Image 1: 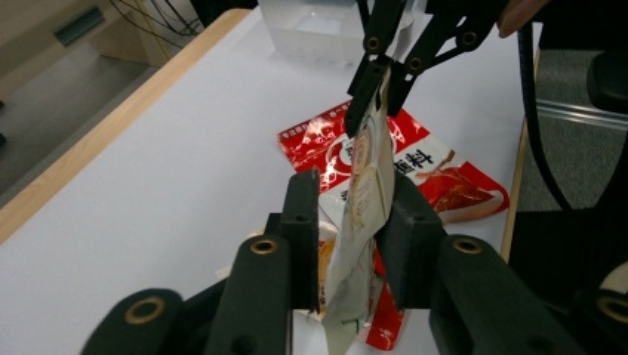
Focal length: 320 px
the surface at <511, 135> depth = 35.9 centimetres
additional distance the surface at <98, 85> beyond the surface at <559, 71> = 39.0 centimetres
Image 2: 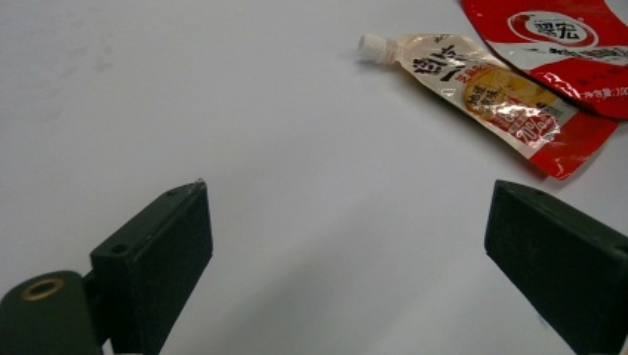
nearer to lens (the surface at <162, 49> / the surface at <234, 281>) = the surface at <234, 281>
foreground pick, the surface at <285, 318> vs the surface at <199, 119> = the surface at <285, 318>
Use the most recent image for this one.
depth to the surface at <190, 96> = 22.0 centimetres
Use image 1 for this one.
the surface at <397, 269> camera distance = 8.2 centimetres
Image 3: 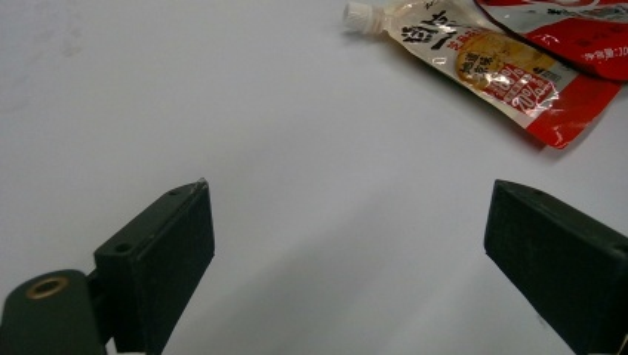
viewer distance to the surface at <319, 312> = 13.0 centimetres
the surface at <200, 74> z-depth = 21.0 centimetres
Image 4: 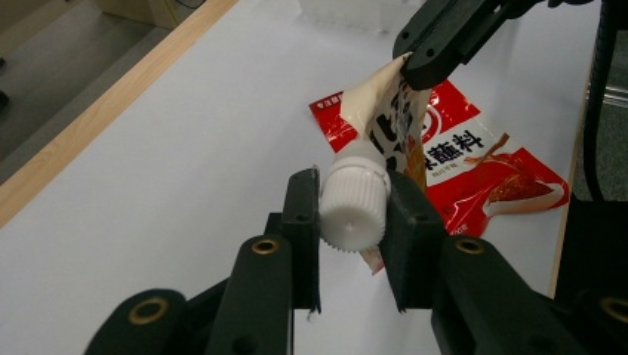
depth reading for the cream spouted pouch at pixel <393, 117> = 13.5 centimetres
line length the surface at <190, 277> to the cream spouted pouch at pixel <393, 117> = 24.0 centimetres
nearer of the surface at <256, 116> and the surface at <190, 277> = the surface at <190, 277>
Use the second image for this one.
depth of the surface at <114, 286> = 6.0 centimetres
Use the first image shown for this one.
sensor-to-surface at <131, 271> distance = 32.6 centimetres
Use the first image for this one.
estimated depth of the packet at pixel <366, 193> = 9.1 centimetres
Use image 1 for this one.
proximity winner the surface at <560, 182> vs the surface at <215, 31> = the surface at <215, 31>
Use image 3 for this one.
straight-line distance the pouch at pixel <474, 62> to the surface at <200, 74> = 17.5 centimetres
